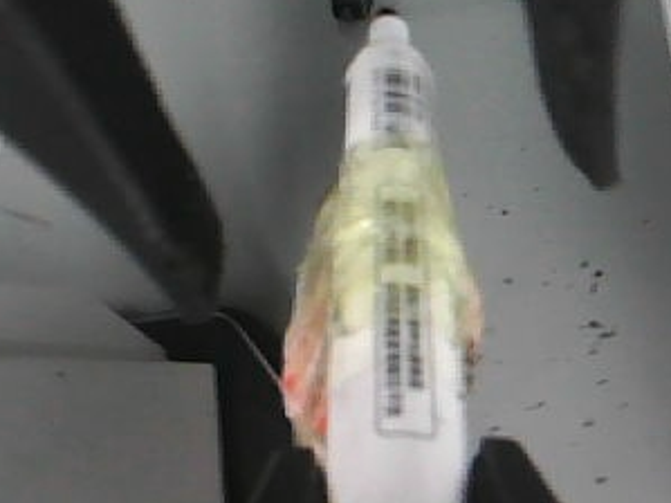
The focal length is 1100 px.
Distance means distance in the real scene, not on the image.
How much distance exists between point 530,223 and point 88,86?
1.043m

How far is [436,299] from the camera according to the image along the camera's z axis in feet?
0.404

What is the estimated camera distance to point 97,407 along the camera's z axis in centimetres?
77.0

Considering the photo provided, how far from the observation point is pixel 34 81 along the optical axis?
13.6cm

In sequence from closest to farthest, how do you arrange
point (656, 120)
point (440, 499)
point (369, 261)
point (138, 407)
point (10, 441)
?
point (440, 499)
point (369, 261)
point (10, 441)
point (138, 407)
point (656, 120)

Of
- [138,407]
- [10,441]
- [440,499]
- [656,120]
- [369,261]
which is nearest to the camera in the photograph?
[440,499]

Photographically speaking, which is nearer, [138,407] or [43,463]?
[43,463]

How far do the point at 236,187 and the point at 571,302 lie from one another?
0.384 m

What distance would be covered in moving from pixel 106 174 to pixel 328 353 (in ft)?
0.142

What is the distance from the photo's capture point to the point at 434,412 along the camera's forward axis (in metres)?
0.109

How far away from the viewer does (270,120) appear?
48.57 inches

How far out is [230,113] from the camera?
1.243 m

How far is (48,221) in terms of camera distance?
123.5cm

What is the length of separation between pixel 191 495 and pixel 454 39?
60.6 centimetres

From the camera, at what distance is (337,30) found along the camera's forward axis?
1.251 metres

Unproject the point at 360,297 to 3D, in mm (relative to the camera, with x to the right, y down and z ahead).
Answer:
(3, 5, 122)

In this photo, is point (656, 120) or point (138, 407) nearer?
point (138, 407)

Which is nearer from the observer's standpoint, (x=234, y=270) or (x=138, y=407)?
(x=138, y=407)

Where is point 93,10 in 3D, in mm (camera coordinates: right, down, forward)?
(-33, -33, 154)

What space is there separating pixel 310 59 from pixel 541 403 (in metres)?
0.463

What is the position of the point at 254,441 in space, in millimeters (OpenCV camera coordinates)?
(-72, 169, 993)

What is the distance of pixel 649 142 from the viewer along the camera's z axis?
1.158 metres
